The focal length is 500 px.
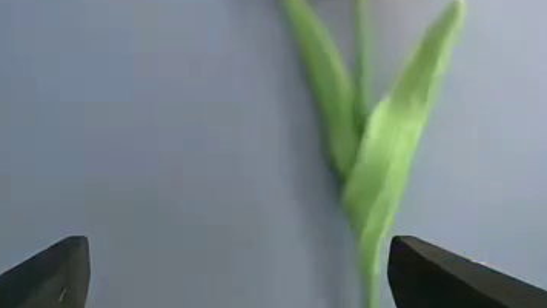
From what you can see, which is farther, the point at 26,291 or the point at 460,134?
the point at 460,134

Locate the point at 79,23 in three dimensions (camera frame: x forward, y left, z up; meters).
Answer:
(0.171, 0.068, 0.046)

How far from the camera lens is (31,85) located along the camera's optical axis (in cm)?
15.8

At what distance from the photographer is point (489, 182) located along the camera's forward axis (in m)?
0.223

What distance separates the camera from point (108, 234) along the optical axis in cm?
15.5

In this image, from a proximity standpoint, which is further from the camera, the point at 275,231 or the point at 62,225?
the point at 275,231

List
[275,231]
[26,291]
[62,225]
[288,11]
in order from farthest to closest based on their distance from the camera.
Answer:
[288,11] → [275,231] → [62,225] → [26,291]

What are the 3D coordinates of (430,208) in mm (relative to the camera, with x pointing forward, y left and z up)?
(208, -61, -22)

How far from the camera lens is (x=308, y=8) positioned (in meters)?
0.206

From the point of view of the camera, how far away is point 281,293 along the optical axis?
173 mm

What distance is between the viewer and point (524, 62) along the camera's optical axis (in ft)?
0.828

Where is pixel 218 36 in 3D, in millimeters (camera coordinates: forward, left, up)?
(192, 21, 45)

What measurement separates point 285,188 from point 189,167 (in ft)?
0.119

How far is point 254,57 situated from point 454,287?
12.7cm

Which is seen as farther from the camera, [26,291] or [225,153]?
[225,153]

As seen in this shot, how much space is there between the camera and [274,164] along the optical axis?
0.610ft

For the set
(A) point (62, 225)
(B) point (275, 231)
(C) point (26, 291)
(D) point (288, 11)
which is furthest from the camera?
(D) point (288, 11)

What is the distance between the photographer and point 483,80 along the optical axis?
0.238 metres

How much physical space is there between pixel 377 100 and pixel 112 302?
129 millimetres

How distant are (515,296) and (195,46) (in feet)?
0.453

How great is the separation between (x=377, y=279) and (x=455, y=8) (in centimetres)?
10.5

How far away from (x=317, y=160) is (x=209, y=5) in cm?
7.2

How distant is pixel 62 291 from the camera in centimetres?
8.1
